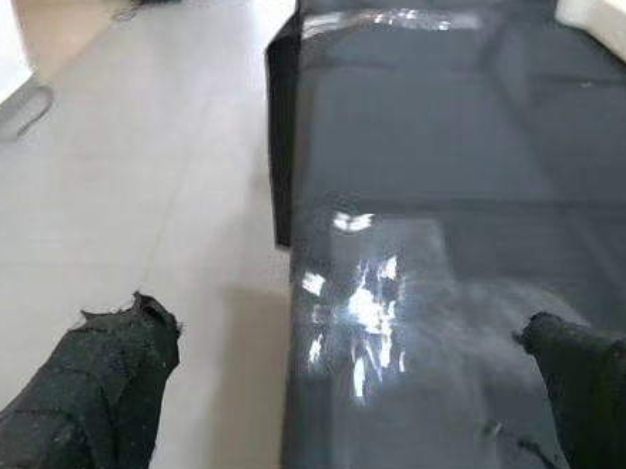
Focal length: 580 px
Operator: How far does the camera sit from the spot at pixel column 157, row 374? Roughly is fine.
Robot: 9 cm
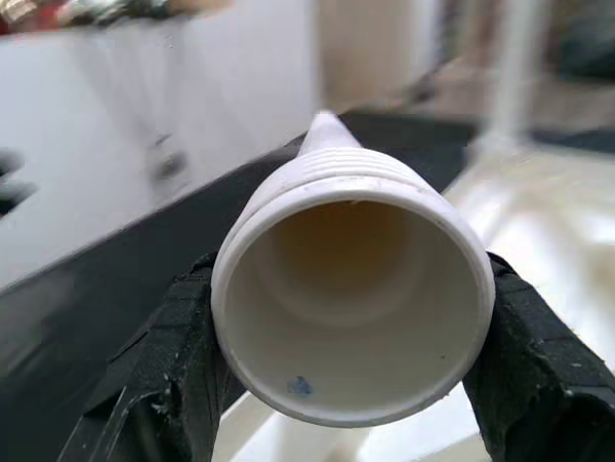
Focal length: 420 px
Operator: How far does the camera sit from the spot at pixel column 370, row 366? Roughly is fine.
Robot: 9 cm
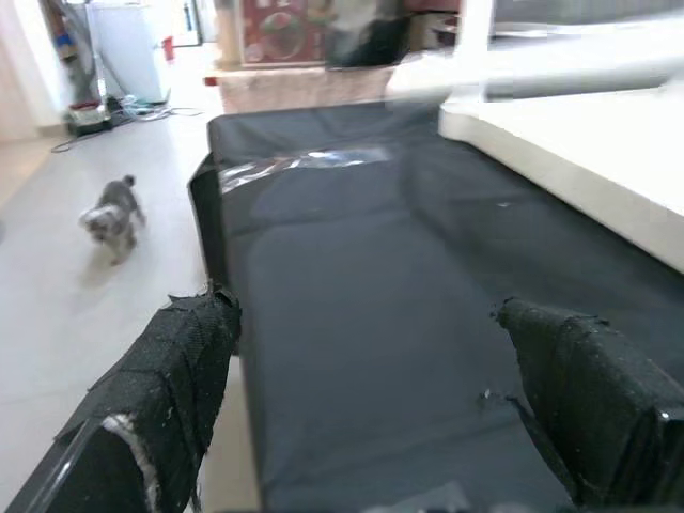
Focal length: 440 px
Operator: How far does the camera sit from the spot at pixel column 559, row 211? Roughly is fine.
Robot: 37 cm
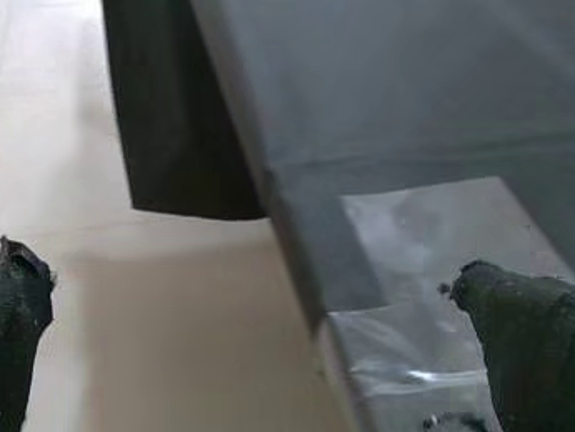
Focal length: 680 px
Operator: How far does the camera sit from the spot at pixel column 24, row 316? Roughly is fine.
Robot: 9 cm
